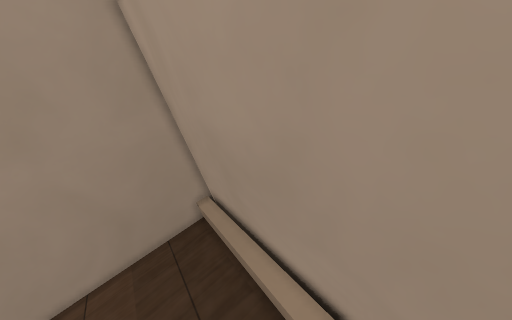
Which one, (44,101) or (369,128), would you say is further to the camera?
(44,101)

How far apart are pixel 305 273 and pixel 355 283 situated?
0.576 ft

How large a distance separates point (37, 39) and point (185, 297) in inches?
33.94

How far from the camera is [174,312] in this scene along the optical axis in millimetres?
607

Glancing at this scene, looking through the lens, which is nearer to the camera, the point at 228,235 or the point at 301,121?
the point at 301,121

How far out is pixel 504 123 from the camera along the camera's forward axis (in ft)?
0.359

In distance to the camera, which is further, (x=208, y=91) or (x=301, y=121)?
(x=208, y=91)

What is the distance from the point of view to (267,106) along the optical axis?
272 mm

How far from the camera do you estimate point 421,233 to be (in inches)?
7.14

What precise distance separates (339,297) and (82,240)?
2.778 ft

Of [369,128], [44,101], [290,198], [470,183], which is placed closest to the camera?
[470,183]

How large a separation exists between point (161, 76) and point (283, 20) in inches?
22.61

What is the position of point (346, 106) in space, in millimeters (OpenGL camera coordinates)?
(81, 48, -179)

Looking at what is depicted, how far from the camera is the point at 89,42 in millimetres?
614

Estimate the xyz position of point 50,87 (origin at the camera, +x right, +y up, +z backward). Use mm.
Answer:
(-602, 212, -589)

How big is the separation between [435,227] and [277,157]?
0.198 metres

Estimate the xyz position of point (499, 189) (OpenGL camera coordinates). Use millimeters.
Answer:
(151, -18, -124)

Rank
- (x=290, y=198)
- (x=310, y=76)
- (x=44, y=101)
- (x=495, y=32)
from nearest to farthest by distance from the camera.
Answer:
(x=495, y=32)
(x=310, y=76)
(x=290, y=198)
(x=44, y=101)

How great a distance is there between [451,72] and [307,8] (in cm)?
11.3

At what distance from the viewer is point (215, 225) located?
757 millimetres

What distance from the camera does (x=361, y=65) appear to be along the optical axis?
153mm

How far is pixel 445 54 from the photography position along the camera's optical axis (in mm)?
115

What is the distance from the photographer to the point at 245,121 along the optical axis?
34.2 cm
